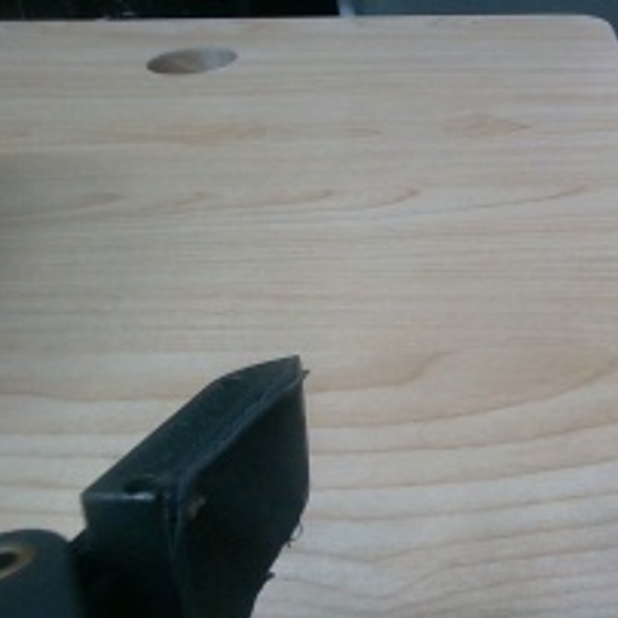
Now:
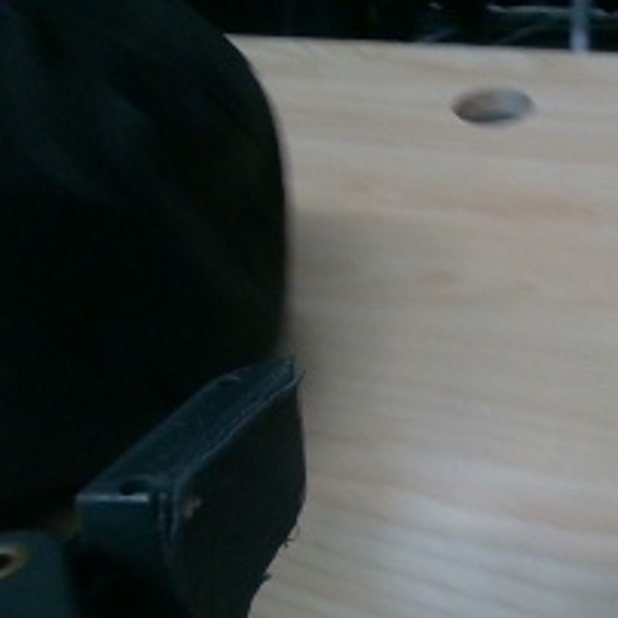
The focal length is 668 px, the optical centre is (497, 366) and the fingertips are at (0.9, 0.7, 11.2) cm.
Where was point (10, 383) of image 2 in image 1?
out of view
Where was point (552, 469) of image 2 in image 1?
[211, 347]
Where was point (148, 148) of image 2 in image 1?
out of view
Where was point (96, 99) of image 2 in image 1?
out of view
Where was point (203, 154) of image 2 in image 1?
out of view
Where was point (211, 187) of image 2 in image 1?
out of view
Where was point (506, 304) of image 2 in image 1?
[177, 211]
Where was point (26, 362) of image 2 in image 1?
out of view
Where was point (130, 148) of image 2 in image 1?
out of view
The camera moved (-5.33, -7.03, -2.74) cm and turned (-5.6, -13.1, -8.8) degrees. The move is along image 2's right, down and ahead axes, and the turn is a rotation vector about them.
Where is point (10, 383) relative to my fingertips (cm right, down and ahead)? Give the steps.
Match in image 1: out of view, so can't triangulate
Estimated depth ≈ 14.9 cm
Right of the camera = (x − centre x) × depth ÷ focal length = (10 − 497) × 14.9 ÷ 668 = -10.9 cm
Down from the camera = (y − centre y) × depth ÷ focal length = (383 − 366) × 14.9 ÷ 668 = 0.4 cm
From the fingertips = (right, down, depth) − fingertips = (-10.9, 0.4, 14.9) − (0.9, 0.7, 11.2) = (-11.8, -0.3, 3.7) cm
Between the fingers? no
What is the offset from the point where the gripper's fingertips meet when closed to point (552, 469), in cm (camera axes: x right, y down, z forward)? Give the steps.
Match in image 1: (211, 347)
Lens distortion: small
Without the rotation = (211, 347) rotated by (5.6, 13.1, 8.8) degrees = (387, 255)
Disparity in y = 255 − 469 = -214 px
Pixels from centre = 255 − 366 = -111 px
Depth = (focal length × move down − pixels from centre × move ahead) ÷ disparity = (668 × (-7.03) − (-111) × (-2.74)) ÷ (-214) = (-4696.04 − 304.14) ÷ (-214) = -5000.18 ÷ (-214) = 23.4 cm
Right of the camera = (x − centre x) × depth ÷ focal length = (552 − 497) × 23.4 ÷ 668 = 1.9 cm
Down from the camera = (y − centre y) × depth ÷ focal length = (469 − 366) × 23.4 ÷ 668 = 3.6 cm
From the fingertips = (right, down, depth) − fingertips = (1.9, 3.6, 23.4) − (0.9, 0.7, 11.2) = (1.0, 2.9, 12.2) cm
Between the fingers? no
